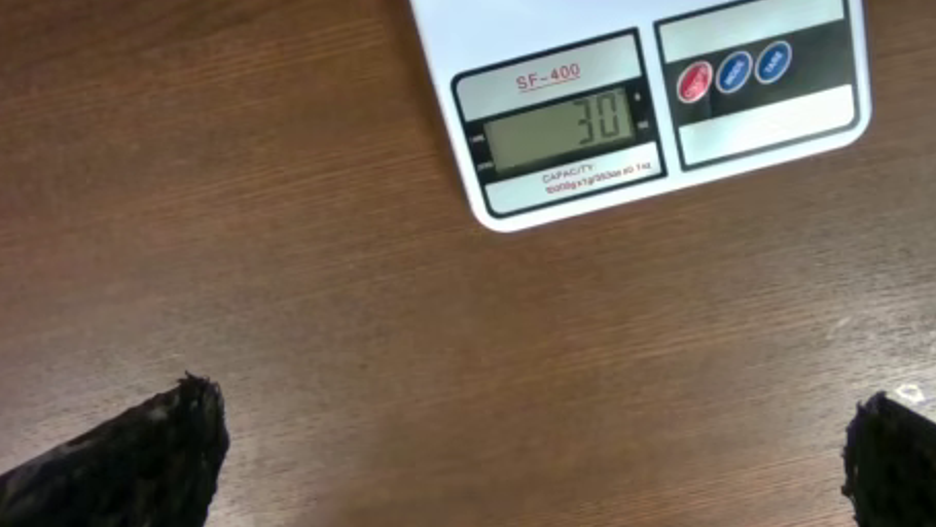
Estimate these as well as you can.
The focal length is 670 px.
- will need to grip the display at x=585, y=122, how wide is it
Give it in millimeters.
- Around 19 mm, I'd say.
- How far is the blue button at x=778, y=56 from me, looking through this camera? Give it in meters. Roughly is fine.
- 0.24 m or so.
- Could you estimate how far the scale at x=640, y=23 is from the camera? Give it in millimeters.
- The depth is 232 mm.
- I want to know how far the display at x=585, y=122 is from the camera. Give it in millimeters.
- It's roughly 242 mm from the lens.
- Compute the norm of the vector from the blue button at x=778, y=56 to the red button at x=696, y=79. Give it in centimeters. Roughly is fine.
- Estimated: 3 cm.
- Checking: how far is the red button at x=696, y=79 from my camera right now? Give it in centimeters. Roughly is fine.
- Close to 24 cm.
